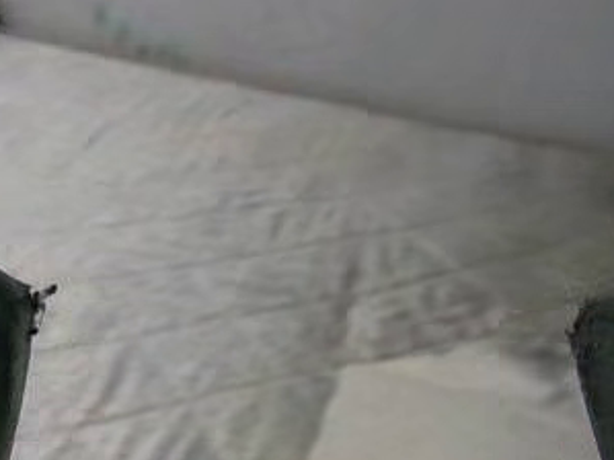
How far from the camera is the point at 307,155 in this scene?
1.106 metres

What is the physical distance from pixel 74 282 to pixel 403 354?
1.034ft

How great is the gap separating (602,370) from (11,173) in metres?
0.926

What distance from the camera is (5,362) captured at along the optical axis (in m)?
0.087

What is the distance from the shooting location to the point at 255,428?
652mm

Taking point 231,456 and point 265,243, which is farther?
point 265,243

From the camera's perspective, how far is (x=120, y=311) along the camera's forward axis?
2.476 ft

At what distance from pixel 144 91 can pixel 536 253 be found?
1.974ft

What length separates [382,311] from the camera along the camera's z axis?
2.703 feet

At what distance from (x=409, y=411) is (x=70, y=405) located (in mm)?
272

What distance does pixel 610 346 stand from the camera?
97 millimetres

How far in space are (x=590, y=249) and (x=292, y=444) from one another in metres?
0.497

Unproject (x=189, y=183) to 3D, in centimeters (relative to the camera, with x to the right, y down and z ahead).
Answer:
(-13.8, -5.4, 98.4)

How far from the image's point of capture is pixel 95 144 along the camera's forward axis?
3.405ft

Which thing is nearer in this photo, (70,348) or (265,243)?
(70,348)

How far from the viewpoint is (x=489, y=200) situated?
1060 millimetres

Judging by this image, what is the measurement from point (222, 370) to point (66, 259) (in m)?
0.214

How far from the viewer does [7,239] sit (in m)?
0.825

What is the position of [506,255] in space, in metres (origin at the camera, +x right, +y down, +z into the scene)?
(0.219, 0.030, 0.947)

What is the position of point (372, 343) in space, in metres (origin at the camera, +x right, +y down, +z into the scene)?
(0.060, 0.106, 0.775)

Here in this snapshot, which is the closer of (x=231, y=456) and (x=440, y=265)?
(x=231, y=456)
